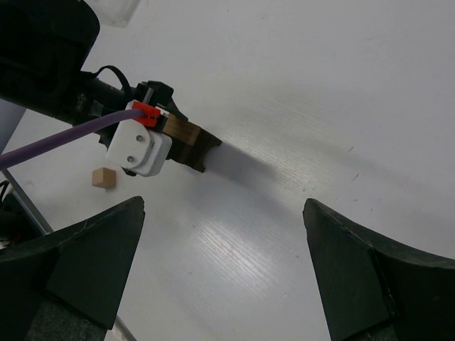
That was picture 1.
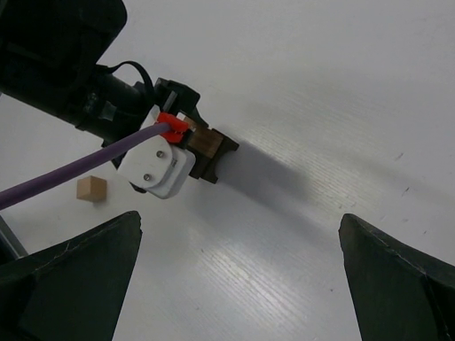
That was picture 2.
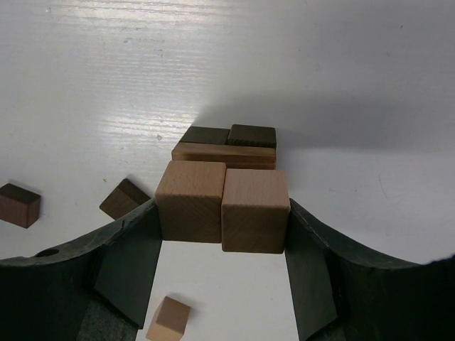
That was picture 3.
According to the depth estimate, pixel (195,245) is 247 mm from the camera.
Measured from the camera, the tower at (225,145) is 166 mm away.
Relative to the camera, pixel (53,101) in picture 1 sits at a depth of 253 mm.
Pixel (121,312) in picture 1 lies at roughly 449 mm from the camera.
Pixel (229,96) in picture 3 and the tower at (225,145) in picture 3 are 39 mm apart.
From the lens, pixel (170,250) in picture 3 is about 252 mm away.
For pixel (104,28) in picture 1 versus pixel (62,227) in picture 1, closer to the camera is pixel (62,227) in picture 1.
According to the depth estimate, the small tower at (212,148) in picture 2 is 410 mm from the camera.
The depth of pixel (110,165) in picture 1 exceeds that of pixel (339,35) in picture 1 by 153 mm.
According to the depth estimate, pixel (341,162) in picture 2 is 368 mm from the camera.
